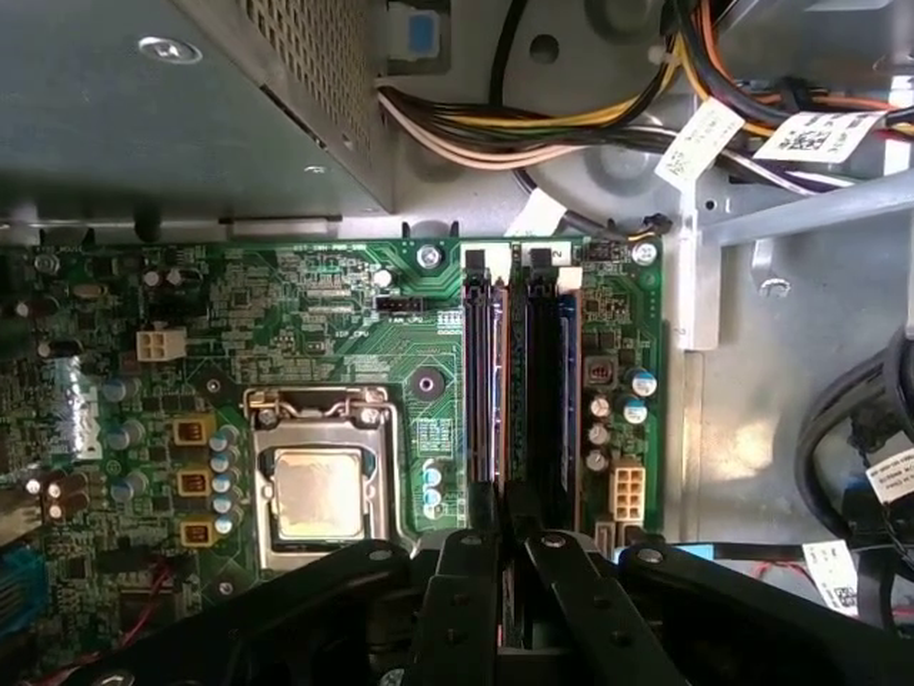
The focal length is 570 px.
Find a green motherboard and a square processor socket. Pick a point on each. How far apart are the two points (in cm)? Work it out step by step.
Green motherboard: at (223, 413), depth ~ 19.8 cm
Square processor socket: at (319, 503), depth ~ 19.6 cm
Gap across the image ~ 4.6 cm
Depth gap = 19.8 - 19.6 = 0.2 cm
Straight-line distance = sqrt(gap across the image**2 + depth gap**2) = sqrt(4.6**2 + 0.2**2) = 4.6 cm
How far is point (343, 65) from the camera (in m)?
0.125
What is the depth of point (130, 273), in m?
0.194
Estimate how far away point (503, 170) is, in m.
0.195
